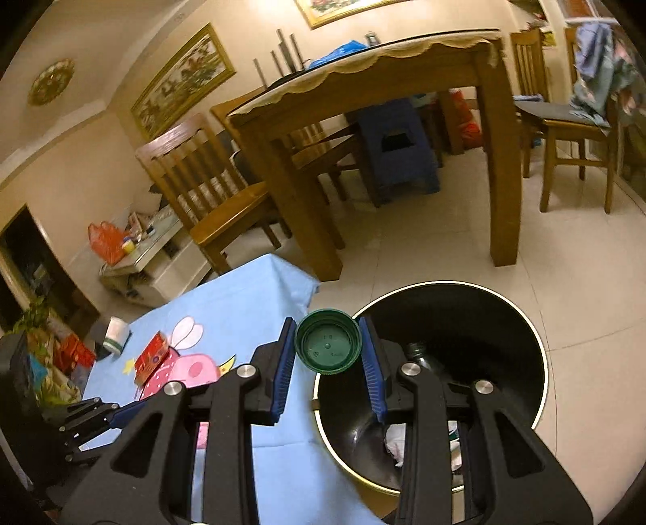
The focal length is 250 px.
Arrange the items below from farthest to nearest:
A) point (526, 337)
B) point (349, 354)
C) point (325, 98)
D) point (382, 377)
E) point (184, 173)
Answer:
point (184, 173) → point (325, 98) → point (526, 337) → point (349, 354) → point (382, 377)

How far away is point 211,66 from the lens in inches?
71.23

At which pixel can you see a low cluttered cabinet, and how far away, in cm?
(153, 258), 128.1 cm

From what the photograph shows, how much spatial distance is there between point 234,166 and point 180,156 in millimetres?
306

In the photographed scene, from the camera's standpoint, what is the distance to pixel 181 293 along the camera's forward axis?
1.394m

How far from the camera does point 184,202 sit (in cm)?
111.8

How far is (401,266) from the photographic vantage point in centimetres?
99.0

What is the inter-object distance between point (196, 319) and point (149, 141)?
3.745 meters

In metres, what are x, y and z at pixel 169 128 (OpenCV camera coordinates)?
(-2.057, -1.721, 2.439)

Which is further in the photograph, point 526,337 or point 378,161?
point 378,161

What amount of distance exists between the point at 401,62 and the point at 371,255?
0.819 m

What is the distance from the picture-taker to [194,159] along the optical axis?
1.073 metres

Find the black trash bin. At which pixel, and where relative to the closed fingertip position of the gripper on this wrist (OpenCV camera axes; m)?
[525,322], offset (0.212, 0.032, 0.067)

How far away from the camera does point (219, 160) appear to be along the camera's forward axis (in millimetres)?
1164

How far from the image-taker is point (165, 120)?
2.366 meters

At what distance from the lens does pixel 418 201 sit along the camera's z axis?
1310 millimetres

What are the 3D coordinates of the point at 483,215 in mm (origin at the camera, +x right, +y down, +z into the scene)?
(757, -213, 1006)

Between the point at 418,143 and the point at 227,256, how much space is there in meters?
1.472

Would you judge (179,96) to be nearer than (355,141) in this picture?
No

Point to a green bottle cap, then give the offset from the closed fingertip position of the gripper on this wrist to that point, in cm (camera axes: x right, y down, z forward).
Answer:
(328, 345), offset (0.0, 0.6, -1.2)
